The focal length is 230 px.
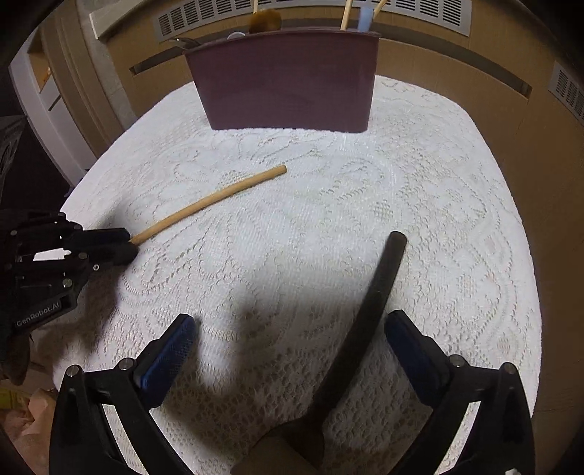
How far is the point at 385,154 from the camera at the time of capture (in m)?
0.17

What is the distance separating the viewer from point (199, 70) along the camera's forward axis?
157 millimetres

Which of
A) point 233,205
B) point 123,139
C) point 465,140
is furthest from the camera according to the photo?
point 123,139

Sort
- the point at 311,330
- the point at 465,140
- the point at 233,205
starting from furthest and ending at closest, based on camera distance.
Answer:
the point at 465,140
the point at 233,205
the point at 311,330

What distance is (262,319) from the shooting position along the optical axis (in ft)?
0.37

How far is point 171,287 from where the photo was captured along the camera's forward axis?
0.416ft

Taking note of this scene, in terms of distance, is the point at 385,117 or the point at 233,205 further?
the point at 385,117

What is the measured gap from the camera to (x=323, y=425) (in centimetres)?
8.1

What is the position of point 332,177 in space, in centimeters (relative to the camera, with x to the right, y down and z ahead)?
(3.1, -5.3, 16.2)

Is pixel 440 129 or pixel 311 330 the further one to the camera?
pixel 440 129

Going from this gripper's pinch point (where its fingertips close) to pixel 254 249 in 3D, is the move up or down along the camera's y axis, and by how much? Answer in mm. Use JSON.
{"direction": "up", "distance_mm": 35}

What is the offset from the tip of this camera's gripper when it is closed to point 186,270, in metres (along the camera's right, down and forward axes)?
(-0.068, -0.022, 0.003)

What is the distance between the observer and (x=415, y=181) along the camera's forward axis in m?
0.15

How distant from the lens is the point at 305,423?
3.22 inches

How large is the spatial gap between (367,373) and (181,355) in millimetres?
90

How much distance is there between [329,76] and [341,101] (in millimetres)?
27

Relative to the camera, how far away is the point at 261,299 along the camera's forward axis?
0.12 meters

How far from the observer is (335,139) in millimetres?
190

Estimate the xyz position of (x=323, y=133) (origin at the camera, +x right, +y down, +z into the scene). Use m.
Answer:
(0.031, -0.110, 0.196)

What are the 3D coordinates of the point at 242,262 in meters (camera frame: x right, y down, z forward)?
(-0.029, 0.009, 0.132)

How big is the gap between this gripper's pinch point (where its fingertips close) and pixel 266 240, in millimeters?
45

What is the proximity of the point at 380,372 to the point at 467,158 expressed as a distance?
221 millimetres

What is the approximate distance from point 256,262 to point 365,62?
0.582 ft

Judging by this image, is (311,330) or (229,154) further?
(229,154)

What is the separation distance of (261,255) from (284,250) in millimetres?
14

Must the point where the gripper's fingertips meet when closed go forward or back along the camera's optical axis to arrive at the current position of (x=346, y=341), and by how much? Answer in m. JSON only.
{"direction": "back", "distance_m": 0.027}

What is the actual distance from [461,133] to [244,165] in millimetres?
262
